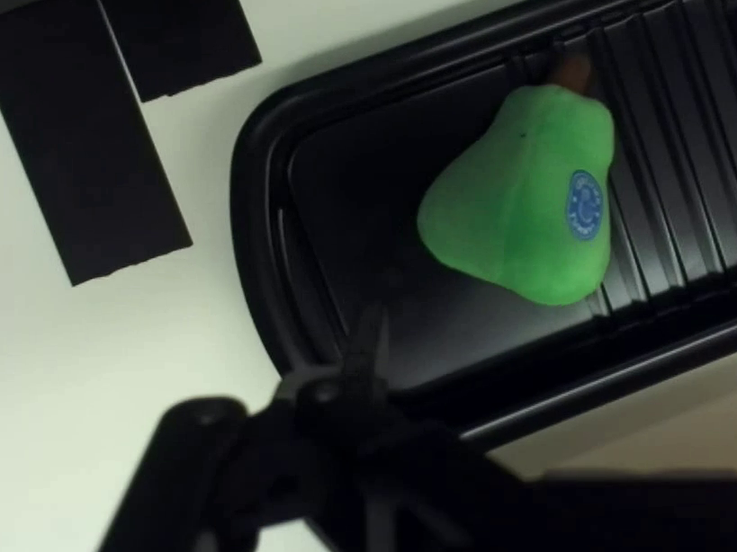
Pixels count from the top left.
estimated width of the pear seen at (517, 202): 7.5 centimetres.
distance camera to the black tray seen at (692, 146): 27.2 centimetres.
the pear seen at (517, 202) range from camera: 21.1 centimetres.
